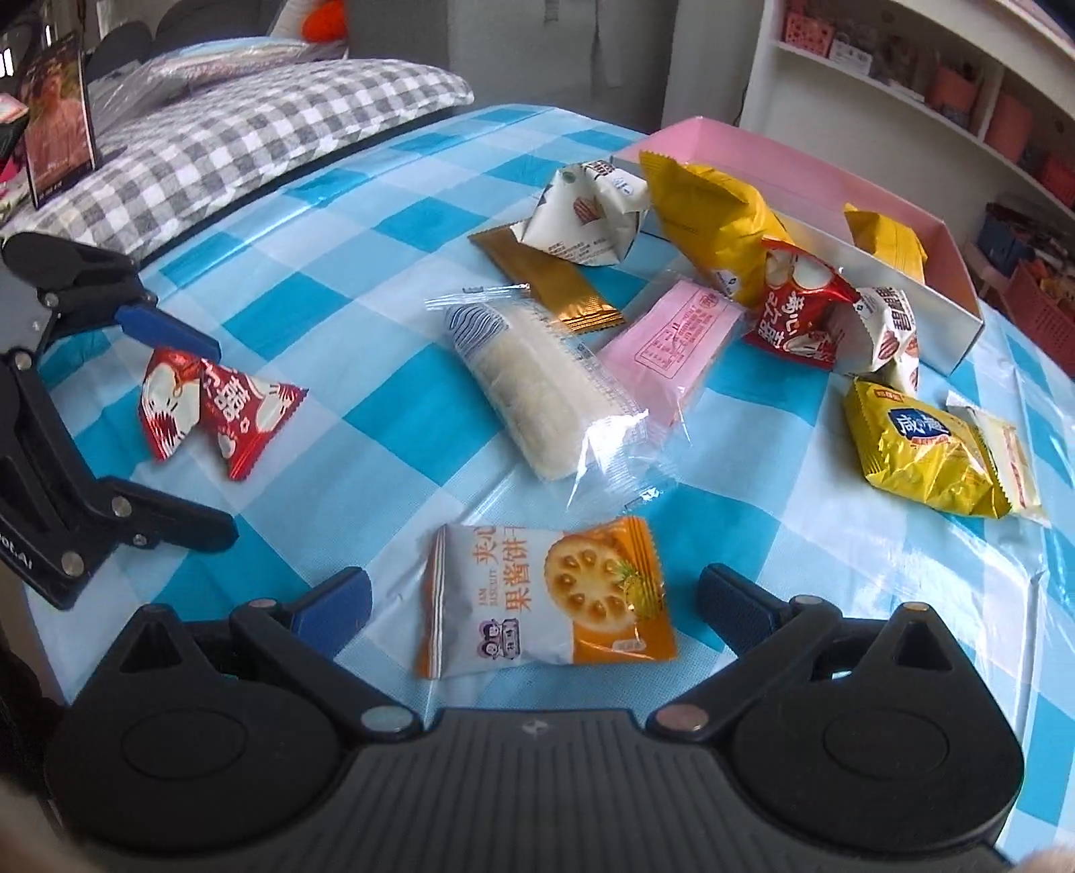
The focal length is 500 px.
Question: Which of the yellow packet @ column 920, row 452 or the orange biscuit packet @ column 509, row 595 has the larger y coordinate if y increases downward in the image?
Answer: the orange biscuit packet

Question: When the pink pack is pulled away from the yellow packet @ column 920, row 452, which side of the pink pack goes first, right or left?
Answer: left

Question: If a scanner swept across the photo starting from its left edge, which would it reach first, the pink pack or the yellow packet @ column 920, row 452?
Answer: the pink pack

